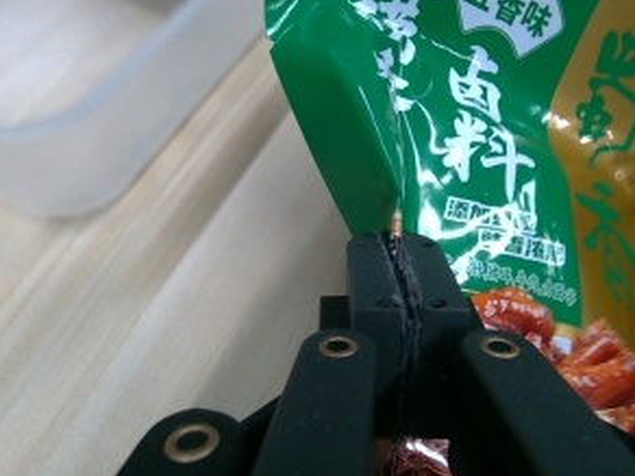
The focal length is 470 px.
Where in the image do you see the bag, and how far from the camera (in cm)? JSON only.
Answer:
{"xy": [496, 111], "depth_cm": 13.7}

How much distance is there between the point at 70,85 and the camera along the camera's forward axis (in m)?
0.188

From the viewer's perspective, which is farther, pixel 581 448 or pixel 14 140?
pixel 14 140

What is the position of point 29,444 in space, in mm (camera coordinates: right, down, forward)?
(-75, 54, 128)

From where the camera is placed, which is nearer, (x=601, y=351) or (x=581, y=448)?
(x=581, y=448)

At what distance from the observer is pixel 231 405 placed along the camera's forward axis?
13.7 centimetres

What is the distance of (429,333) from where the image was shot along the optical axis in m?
0.077

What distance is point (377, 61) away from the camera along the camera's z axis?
120mm

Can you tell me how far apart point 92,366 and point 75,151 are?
0.061 m

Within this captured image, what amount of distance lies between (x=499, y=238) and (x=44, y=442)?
0.132m

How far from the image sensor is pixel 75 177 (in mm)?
144

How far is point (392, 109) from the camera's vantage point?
0.118 meters

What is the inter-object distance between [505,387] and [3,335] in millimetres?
140

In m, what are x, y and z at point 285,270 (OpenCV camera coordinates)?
(-0.010, 0.011, 0.159)

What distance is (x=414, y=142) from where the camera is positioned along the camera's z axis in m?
0.124

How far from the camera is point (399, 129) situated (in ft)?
0.394

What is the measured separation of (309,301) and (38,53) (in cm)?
14.9

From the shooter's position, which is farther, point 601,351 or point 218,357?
point 218,357
